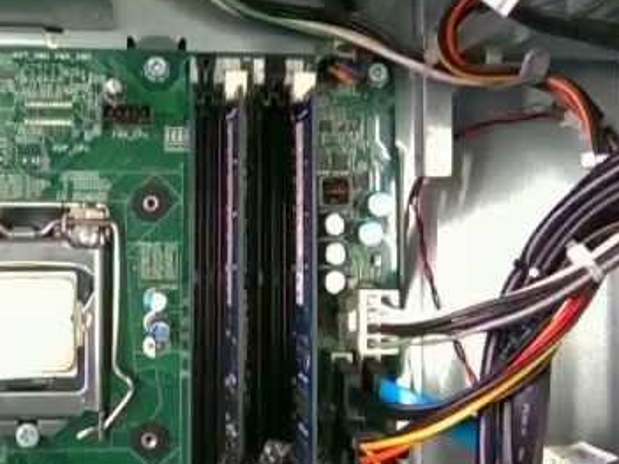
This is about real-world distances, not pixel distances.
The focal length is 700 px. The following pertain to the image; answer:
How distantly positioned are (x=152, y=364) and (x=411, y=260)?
95mm

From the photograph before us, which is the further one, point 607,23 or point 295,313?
point 295,313

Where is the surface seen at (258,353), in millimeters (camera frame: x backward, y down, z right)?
(-221, 38, -16)

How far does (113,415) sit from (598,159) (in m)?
0.161

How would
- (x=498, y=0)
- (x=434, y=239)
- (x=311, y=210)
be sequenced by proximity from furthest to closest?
(x=434, y=239) > (x=311, y=210) > (x=498, y=0)

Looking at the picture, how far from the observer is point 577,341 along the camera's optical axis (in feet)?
0.887

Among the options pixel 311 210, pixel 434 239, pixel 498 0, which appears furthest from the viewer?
pixel 434 239

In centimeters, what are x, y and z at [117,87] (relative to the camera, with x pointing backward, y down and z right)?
(-21.2, -4.5, -6.0)

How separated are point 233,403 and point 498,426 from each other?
75 mm

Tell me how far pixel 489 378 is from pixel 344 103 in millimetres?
98

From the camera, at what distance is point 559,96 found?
223mm

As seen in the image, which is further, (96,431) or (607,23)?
(96,431)

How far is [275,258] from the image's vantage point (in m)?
0.221

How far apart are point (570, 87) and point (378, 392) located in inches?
4.19

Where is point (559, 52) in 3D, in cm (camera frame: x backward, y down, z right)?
(-25.7, -6.3, 8.7)

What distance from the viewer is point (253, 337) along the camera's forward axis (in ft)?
0.725

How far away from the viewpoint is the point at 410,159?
24.8 cm

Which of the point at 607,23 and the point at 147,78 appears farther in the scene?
the point at 147,78

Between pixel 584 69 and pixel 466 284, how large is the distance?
0.290 ft

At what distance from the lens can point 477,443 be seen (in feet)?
0.640

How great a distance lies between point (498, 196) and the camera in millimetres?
262

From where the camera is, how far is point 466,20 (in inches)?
8.38

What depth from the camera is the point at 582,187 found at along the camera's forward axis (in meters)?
0.196
